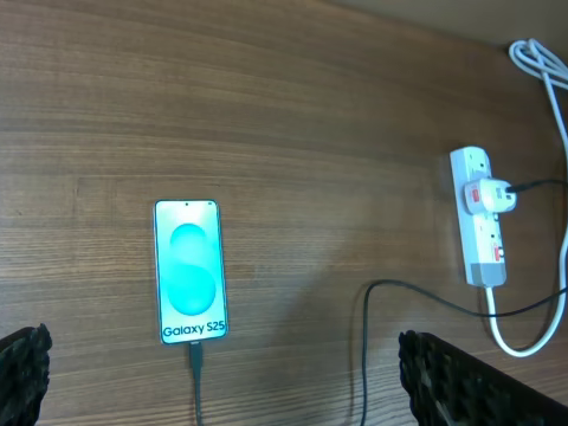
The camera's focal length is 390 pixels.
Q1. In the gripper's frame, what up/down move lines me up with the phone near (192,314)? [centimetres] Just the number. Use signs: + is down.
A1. 19.0

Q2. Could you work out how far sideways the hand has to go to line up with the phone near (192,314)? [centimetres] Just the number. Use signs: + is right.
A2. -3.9

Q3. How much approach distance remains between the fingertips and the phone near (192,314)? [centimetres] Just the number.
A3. 23.3

